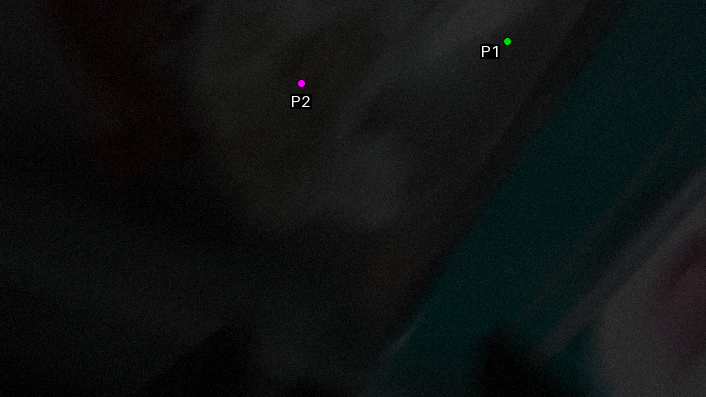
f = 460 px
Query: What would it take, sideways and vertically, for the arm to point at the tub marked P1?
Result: right by 6.3 cm, up by 3.9 cm
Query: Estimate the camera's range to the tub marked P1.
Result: 20.4 cm
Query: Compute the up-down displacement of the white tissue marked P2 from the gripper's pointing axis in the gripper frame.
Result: up by 3.1 cm
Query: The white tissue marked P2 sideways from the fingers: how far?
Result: left by 2.3 cm
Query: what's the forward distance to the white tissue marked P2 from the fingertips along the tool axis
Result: 9.7 cm
